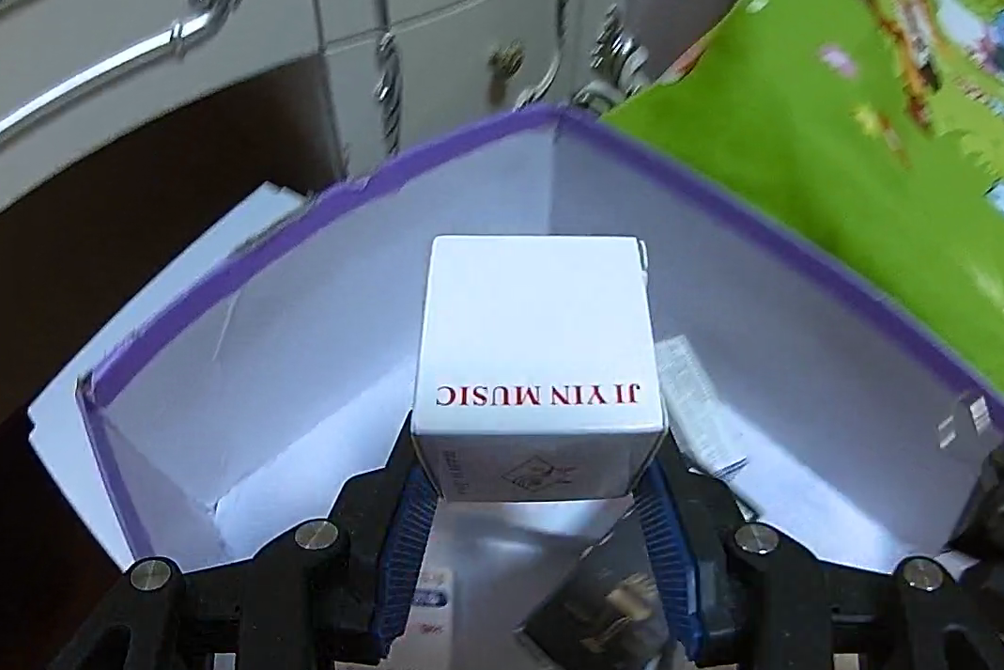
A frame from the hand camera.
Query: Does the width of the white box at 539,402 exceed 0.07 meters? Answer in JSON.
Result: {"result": false}
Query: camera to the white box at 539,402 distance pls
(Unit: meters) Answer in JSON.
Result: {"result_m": 0.089}
